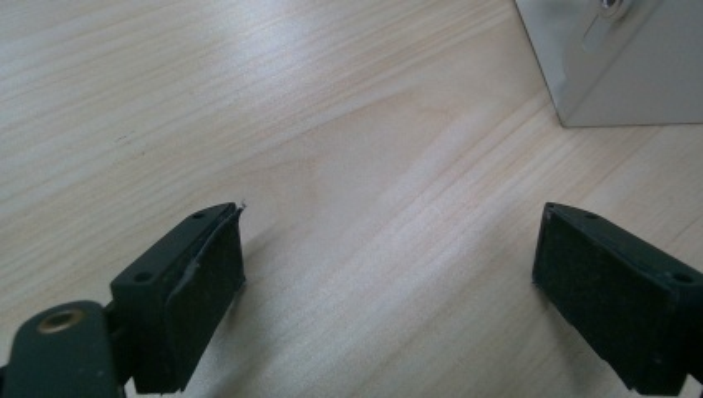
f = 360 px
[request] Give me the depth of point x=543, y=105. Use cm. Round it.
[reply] From the viewpoint of this photo, point x=543, y=105 is 15 centimetres away.
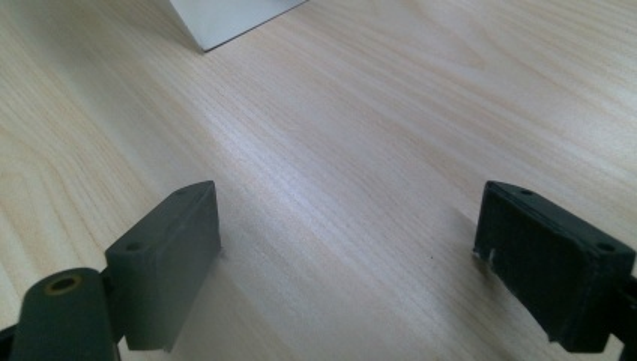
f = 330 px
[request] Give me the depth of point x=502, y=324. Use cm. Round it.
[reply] From the viewpoint of this photo, point x=502, y=324 is 9 centimetres away.
